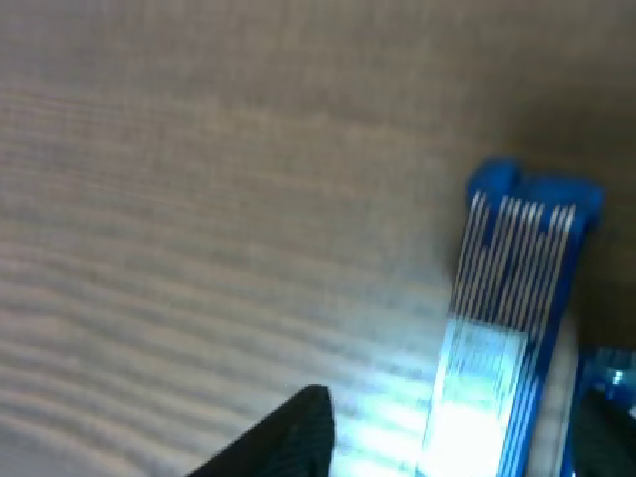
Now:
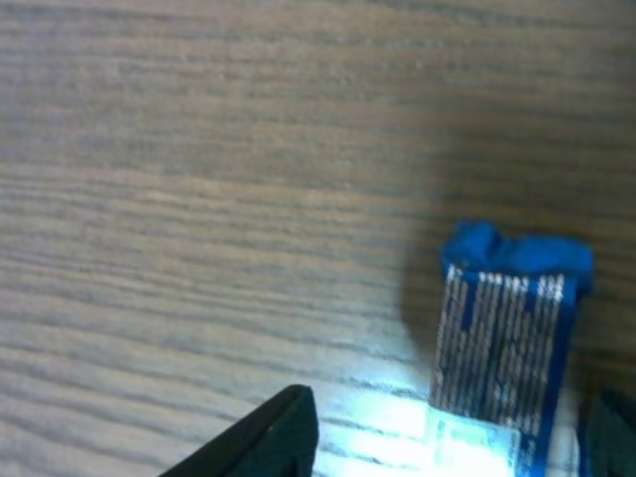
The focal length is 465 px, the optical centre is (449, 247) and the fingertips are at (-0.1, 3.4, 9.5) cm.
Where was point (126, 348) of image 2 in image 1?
[178, 260]
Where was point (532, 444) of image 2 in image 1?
[537, 349]
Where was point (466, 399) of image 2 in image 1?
[481, 310]
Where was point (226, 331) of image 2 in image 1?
[268, 250]
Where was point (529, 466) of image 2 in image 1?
[532, 371]
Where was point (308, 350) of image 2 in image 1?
[342, 270]
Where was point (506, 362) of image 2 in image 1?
[518, 280]
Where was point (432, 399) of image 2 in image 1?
[452, 308]
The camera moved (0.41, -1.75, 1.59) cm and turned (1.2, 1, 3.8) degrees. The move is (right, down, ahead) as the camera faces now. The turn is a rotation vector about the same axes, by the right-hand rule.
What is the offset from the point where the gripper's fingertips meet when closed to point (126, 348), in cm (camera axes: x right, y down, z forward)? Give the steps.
Same point in image 1: (178, 260)
Lens distortion: small
With the camera's turn undone = (178, 260) rotated by (-1.2, -1, -3.8) degrees = (168, 288)
Disparity in y = 288 - 348 = -60 px
Pixels from centre = 288 - 247 = 41 px
Depth = (focal length · move down - pixels from centre · move ahead) / disparity = (465 · (-1.75) - 41 · 1.59) / (-60) = (-813.75 - 65.19) / (-60) = -878.94 / (-60) = 14.6 cm
Right of the camera ≈ -10.3 cm
Down from the camera ≈ 3.2 cm
From the fingertips = (right, down, depth) - fingertips = (-10.3, 3.2, 14.6) - (-0.1, 3.4, 9.5) = (-10.2, -0.2, 5.1) cm
Between the fingers? no
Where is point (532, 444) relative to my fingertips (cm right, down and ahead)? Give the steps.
Same point in image 1: (537, 349)
Lens distortion: small
With the camera's turn undone = (537, 349) rotated by (-1.2, -1, -3.8) degrees = (536, 353)
Disparity in y = 353 - 444 = -91 px
Pixels from centre = 353 - 247 = 106 px
Depth = (focal length · move down - pixels from centre · move ahead) / disparity = (465 · (-1.75) - 106 · 1.59) / (-91) = (-813.75 - 168.54) / (-91) = -982.29 / (-91) = 10.8 cm
Right of the camera = (x - centre x) · depth / focal length = (532 - 449) · 10.8 / 465 = 1.9 cm
Down from the camera = (y - centre y) · depth / focal length = (444 - 247) · 10.8 / 465 = 4.6 cm
From the fingertips = (right, down, depth) - fingertips = (1.9, 4.6, 10.8) - (-0.1, 3.4, 9.5) = (2.0, 1.2, 1.3) cm
Between the fingers? maybe
